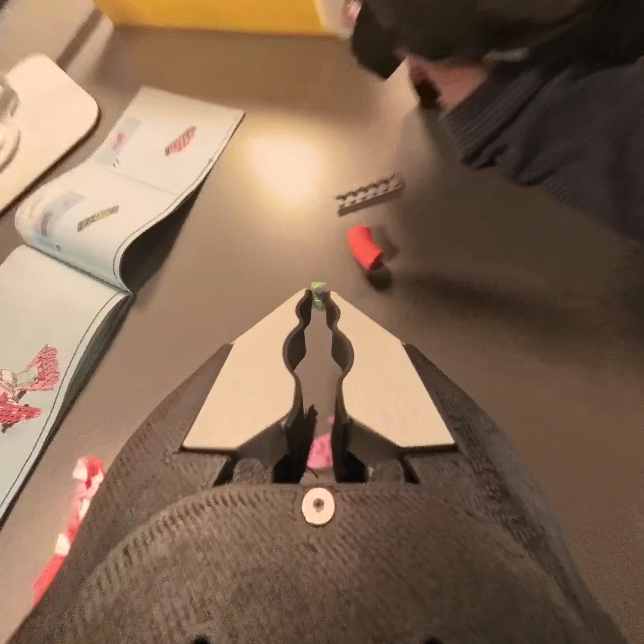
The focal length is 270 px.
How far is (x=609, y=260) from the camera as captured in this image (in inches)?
6.28

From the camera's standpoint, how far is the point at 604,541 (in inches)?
5.12

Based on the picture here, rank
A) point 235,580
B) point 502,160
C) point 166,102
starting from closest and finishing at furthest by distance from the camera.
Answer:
1. point 235,580
2. point 502,160
3. point 166,102

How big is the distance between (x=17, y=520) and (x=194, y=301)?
0.187 m

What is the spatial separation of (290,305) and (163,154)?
0.225 m

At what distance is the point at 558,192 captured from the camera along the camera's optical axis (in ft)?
0.552

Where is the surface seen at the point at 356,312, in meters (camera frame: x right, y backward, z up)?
(0.014, -0.115, 0.004)

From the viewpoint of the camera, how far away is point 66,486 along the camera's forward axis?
0.597ft

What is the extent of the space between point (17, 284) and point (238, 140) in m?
0.217

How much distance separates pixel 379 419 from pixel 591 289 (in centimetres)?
17.2

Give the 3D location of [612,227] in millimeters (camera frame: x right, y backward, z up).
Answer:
(176, -163, 57)

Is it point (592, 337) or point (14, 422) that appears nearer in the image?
point (592, 337)

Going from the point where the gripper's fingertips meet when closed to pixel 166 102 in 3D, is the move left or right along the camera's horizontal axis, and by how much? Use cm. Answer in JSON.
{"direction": "left", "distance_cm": 14.7}

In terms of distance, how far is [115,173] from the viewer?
0.239m

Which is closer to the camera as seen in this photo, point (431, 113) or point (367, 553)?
point (367, 553)

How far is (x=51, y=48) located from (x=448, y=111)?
0.453 meters

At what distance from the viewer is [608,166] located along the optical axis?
0.143 meters

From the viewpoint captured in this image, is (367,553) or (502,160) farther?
(502,160)

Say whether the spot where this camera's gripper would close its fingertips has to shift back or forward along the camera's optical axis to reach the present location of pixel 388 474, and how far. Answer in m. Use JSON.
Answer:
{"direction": "back", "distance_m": 0.094}

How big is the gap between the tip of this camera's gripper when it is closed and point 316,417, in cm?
7.6

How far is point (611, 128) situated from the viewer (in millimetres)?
134

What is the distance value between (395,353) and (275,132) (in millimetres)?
224

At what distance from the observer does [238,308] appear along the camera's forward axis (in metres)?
0.193

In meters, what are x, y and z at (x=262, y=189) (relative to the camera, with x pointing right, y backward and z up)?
(-0.047, -0.214, 0.105)

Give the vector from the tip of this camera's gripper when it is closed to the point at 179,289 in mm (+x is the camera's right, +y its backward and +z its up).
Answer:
(-108, -52, 9)

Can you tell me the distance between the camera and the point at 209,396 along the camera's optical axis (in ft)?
0.251

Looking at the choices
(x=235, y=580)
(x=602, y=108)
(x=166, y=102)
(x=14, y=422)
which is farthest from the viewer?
(x=166, y=102)
